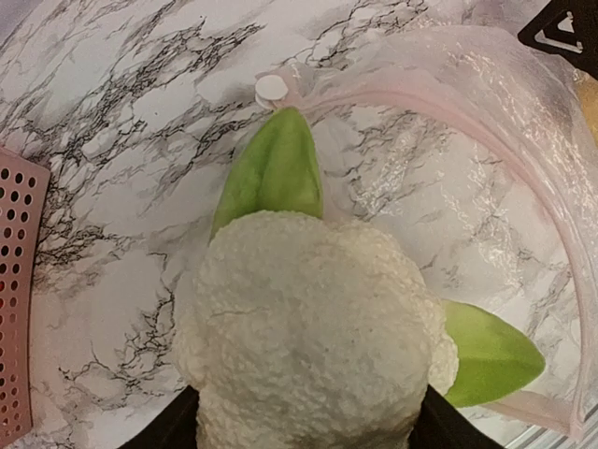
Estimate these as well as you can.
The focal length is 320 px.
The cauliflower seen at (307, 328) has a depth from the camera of 0.066 m.
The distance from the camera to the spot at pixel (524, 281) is 0.182 m.
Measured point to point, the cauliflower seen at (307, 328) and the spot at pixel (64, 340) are 0.255 m apart.
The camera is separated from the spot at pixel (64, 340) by 0.202 m.
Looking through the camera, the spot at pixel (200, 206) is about 0.204 m away.
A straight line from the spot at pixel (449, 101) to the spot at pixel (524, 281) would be 0.139 m long.
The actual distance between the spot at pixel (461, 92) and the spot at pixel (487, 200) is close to 0.083 m.
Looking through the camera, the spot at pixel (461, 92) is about 0.200 m away.
